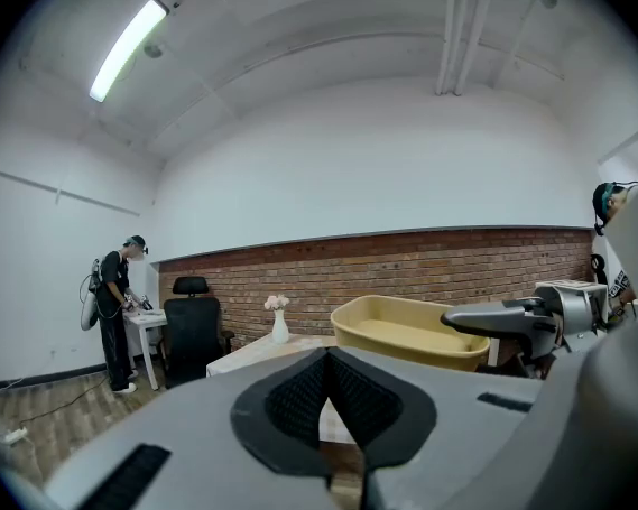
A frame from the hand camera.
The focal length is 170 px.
Q1. What's the camera depth reading for the point at (177, 205)?
A1. The point at (177, 205) sits about 1.8 meters away.

Q2. what depth is the point at (248, 278) at
A2. 1.5 meters.

Q3. Depth of the point at (342, 139) from the viewer?
A3. I'd say 1.2 meters.

Q4. How far off is the point at (175, 297) from whoever took this picture?
A4. Approximately 1.8 meters.

Q5. Which of these is closer to the viewer: the point at (218, 215) or the point at (441, 283)?
A5. the point at (441, 283)

Q6. Work out how far the point at (177, 205) is from the point at (248, 278).
A6. Somewhere around 1.5 meters.

